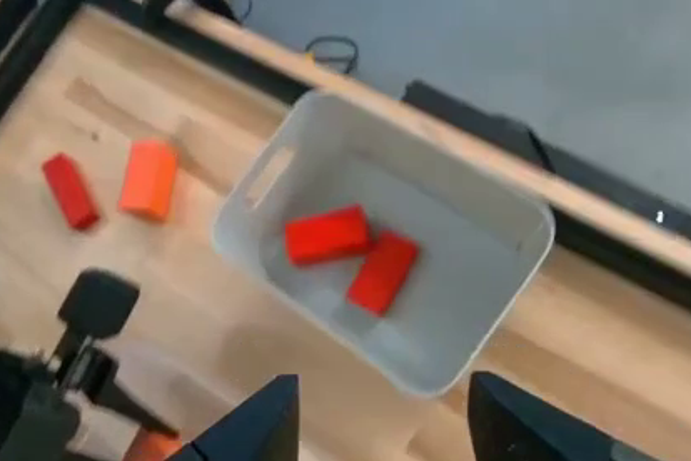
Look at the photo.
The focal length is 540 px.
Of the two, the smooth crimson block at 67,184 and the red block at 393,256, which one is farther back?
The smooth crimson block
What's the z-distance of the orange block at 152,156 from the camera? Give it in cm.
46.0 centimetres
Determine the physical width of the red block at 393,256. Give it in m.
0.032 metres
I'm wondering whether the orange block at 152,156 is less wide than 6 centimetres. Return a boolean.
True
